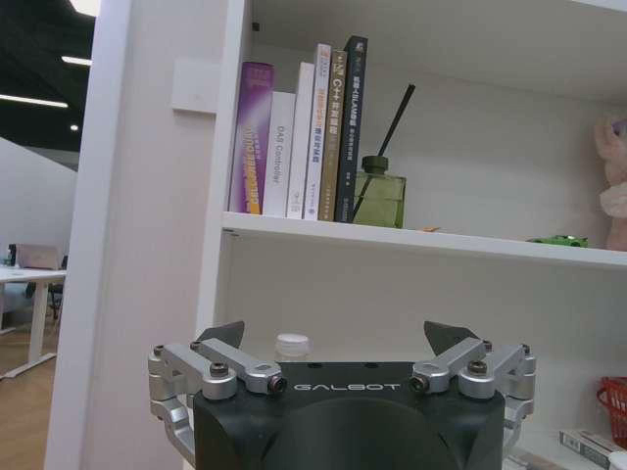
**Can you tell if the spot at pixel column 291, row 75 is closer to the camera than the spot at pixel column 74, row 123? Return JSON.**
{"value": true}

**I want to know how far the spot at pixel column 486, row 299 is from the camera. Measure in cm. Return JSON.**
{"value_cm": 73.5}

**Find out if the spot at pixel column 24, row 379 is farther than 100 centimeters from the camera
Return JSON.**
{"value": true}

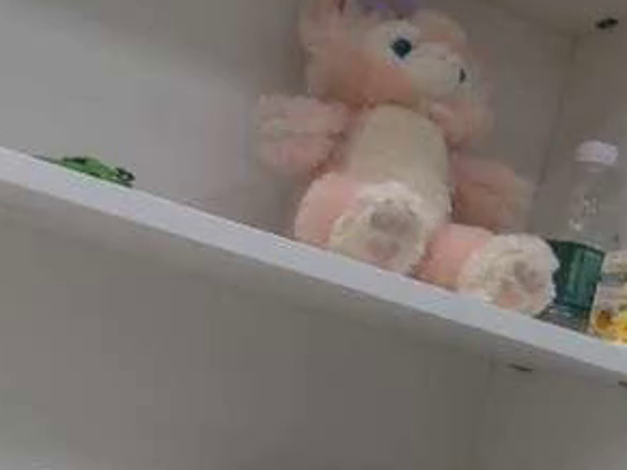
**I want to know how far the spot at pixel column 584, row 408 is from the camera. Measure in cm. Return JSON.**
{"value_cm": 73.6}

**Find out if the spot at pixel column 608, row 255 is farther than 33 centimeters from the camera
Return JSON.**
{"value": true}

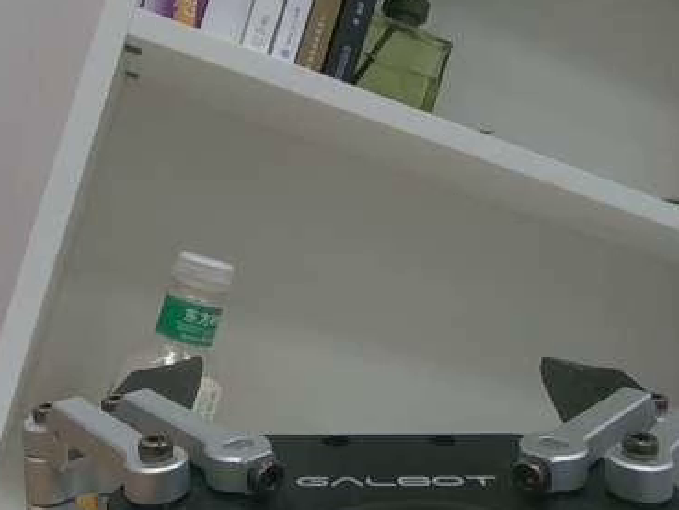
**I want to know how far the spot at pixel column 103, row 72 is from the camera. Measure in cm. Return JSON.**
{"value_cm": 43.8}

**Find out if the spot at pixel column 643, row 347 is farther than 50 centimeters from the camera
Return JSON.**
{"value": true}

